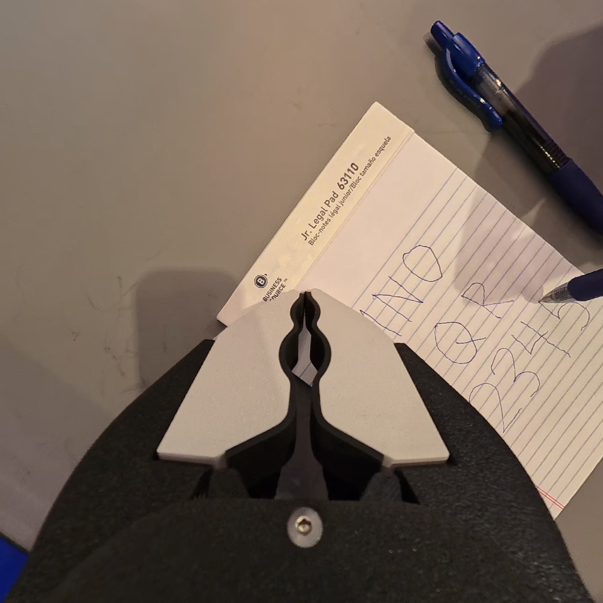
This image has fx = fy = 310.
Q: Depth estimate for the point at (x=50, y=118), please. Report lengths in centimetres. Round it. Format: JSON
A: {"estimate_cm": 15}
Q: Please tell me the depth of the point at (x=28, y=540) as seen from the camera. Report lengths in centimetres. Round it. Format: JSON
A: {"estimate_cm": 15}
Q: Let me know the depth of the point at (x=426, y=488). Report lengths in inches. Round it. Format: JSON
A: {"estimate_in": 2}
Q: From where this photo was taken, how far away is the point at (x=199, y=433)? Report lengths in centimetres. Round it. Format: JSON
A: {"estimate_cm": 7}
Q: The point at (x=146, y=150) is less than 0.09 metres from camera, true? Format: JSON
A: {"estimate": false}
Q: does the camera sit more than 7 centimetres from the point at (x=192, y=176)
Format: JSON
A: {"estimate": true}
